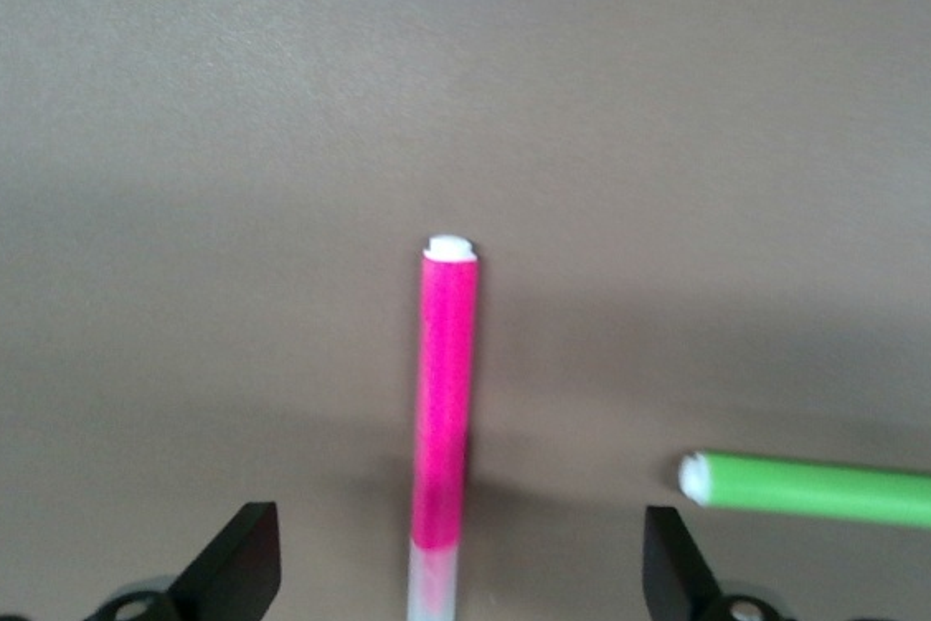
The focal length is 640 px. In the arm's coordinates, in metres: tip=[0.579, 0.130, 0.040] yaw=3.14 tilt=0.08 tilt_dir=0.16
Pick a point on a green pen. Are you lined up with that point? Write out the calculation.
Green pen: pixel (713, 478)
Going straight down, the gripper lands at: (486, 457)
Gap right in the image ≈ 0.071 m
Gap up in the image ≈ -0.003 m
Image right, in the arm's axes = (cos(yaw), sin(yaw)) = (cos(3.14), sin(3.14)) = (-1.000, 0.002)
Image up, in the arm's axes = (-sin(yaw), cos(yaw)) = (-0.002, -1.000)
Move = gap right · image right + gap up · image up = 0.071 · (-1.000, 0.002) + (-0.003) · (-0.002, -1.000) = (-0.071, 0.003) m
New position = tip + move = (0.579, 0.130) + (-0.071, 0.003) = (0.508, 0.133) m
Distance to move = √((-0.071)² + 0.003²) = 0.071 m
Lined up (within 0.02 m)? 0.071 ≥ 0.02, so no
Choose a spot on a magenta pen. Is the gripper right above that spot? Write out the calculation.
Magenta pen: pixel (449, 263)
Going straight down, the gripper lands at: (486, 457)
Gap right in the image ≈ -0.009 m
Gap up in the image ≈ 0.064 m
Image right, in the arm's axes = (cos(yaw), sin(yaw)) = (cos(3.14), sin(3.14)) = (-1.000, 0.002)
Image up, in the arm's axes = (-sin(yaw), cos(yaw)) = (-0.002, -1.000)
Move = gap right · image right + gap up · image up = -0.009 · (-1.000, 0.002) + 0.064 · (-0.002, -1.000) = (0.009, -0.064) m
New position = tip + move = (0.579, 0.130) + (0.009, -0.064) = (0.588, 0.066) m
Distance to move = √(0.009² + (-0.064)²) = 0.065 m
Lined up (within 0.02 m)? 0.065 ≥ 0.02, so no
